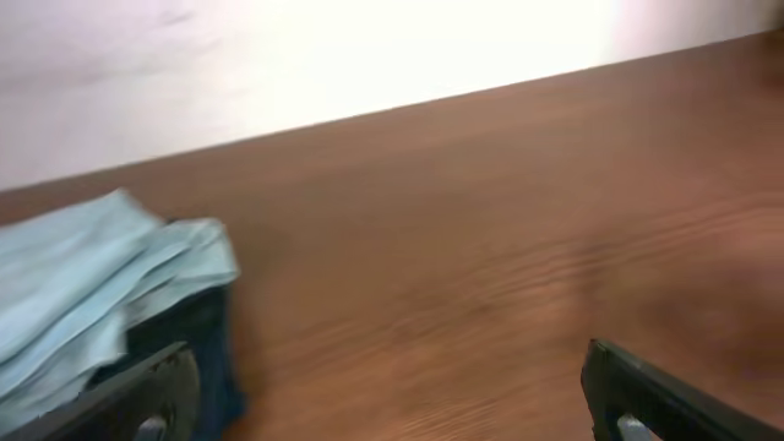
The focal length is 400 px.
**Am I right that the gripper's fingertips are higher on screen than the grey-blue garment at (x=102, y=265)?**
no

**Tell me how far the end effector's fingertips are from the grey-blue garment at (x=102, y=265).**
0.216 m

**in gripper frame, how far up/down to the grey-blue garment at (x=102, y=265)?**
down by 0.052 m

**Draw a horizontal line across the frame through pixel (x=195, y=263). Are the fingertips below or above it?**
below

